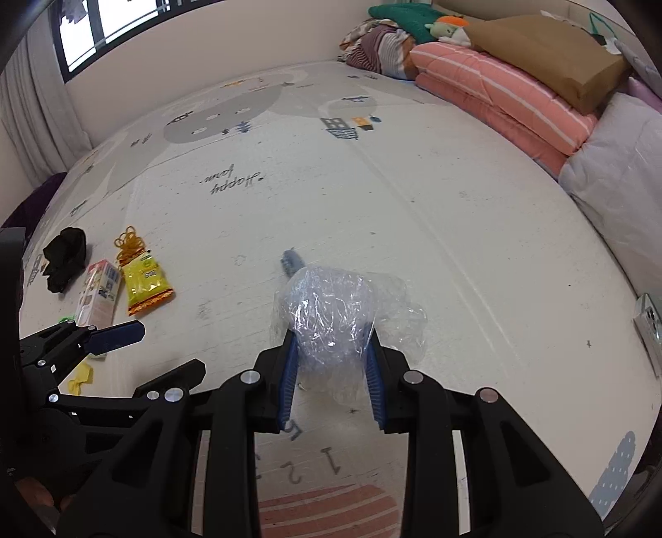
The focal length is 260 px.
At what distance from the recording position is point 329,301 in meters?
0.126

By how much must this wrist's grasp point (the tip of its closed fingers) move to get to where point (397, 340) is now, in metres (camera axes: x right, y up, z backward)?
(0.044, -0.013, -0.032)

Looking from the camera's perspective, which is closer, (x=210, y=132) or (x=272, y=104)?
(x=210, y=132)

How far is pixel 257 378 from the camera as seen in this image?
0.075 metres

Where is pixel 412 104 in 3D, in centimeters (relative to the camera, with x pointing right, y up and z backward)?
(20.3, 39.8, -51.5)

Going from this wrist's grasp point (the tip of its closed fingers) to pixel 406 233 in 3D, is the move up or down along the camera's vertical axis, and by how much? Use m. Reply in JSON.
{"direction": "up", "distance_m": 0.073}

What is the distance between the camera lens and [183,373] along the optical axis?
0.118 m

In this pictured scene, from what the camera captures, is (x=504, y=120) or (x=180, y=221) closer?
(x=180, y=221)

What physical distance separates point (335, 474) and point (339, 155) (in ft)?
1.311

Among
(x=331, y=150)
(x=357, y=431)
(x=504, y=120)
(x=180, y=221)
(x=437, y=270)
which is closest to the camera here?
(x=357, y=431)

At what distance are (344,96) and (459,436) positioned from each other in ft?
2.324

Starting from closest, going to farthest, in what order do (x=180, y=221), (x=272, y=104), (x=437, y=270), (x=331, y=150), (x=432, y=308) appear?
(x=432, y=308)
(x=437, y=270)
(x=180, y=221)
(x=331, y=150)
(x=272, y=104)

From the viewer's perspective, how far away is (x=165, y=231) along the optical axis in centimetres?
30.8

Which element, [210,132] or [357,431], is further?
[210,132]

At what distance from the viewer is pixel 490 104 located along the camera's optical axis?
426 mm

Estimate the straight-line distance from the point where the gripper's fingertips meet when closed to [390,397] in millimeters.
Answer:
62

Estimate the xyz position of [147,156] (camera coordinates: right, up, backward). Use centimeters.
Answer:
(-46.0, 27.8, -47.7)

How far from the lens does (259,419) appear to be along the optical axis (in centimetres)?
6.4

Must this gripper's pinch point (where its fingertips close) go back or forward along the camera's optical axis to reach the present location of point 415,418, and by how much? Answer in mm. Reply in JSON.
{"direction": "back", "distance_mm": 69}

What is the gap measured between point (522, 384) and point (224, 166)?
0.503m

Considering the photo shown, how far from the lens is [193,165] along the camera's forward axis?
395 millimetres

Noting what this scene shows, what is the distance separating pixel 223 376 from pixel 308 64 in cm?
131.2

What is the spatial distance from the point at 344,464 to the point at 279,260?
20.7 cm

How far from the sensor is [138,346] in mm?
212

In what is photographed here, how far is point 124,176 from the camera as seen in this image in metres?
0.439

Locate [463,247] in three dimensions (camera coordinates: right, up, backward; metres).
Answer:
(0.153, 0.022, -0.263)

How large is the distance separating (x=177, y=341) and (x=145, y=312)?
0.219ft
